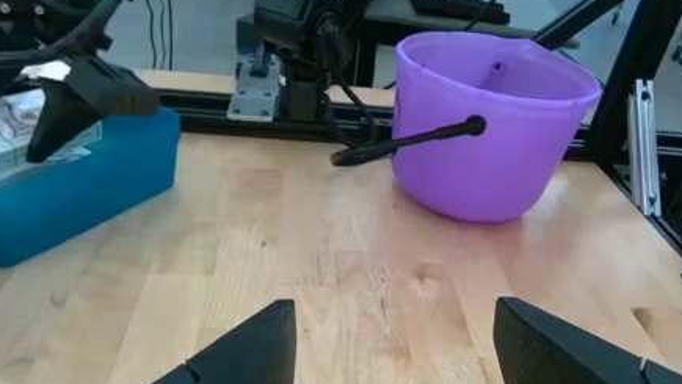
With the gripper not moving, is it right or left that the teal bin located at 68,196 must go in the image to align with it?
Answer: right
Is 10 cm of forward travel too little to carry the fingertips to the point where they line up with the teal bin located at 68,196? Reply YES or NO.
Answer: YES
